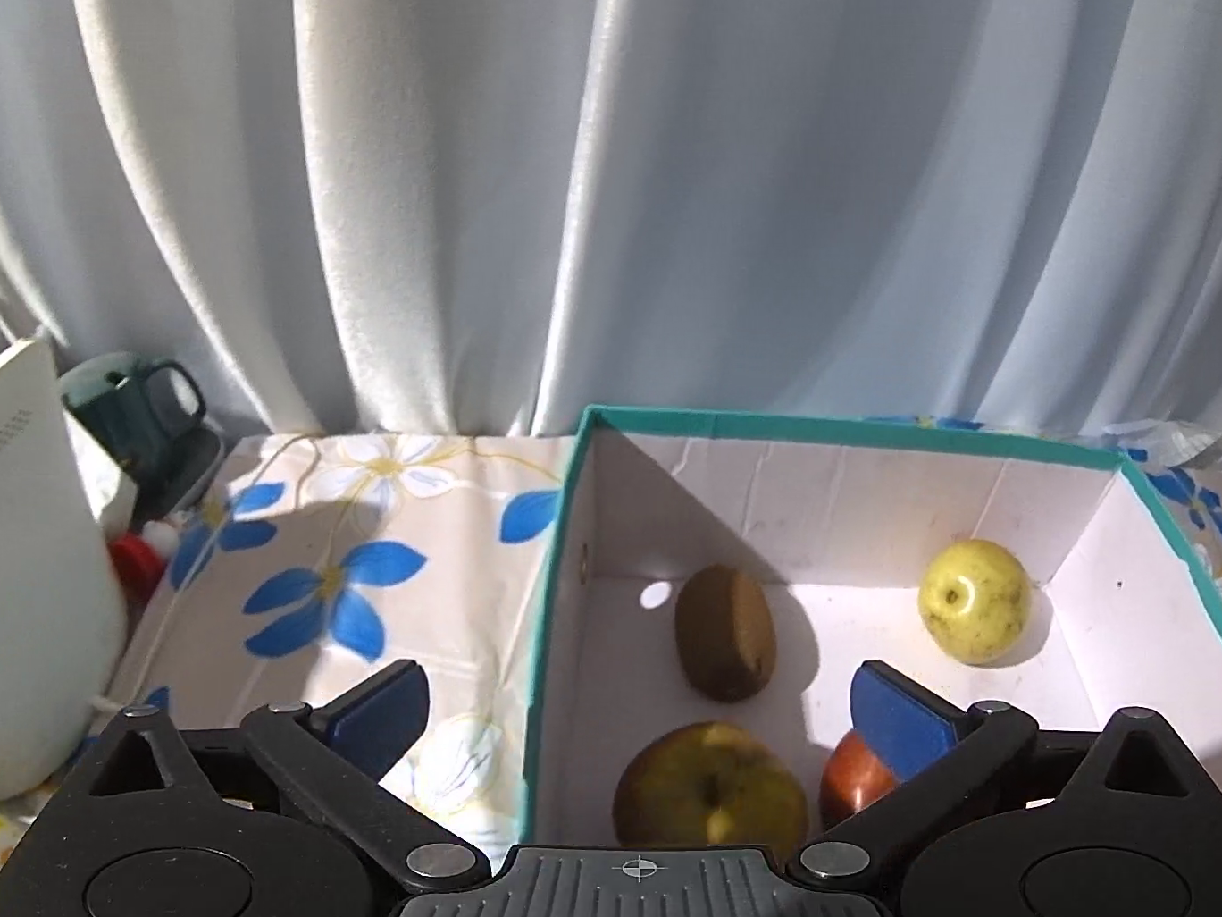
**Question:** Moving a pointer rightward across the image, is the brown kiwi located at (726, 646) reached after the yellow apple located at (975, 593)?
**Answer:** no

**Question:** Which side of the frame, left or right, would you cut away to lose the yellow apple located at (975, 593) while keeping the brown kiwi?
**Answer:** right

**Question:** If this photo were rotated 180 degrees, would the red apple located at (856, 779) end up right of centre?
**Answer:** no

**Question:** Printing this photo line by line beginning at the top, would the yellow apple located at (975, 593) start printing earlier than the red apple located at (856, 779)?
**Answer:** yes

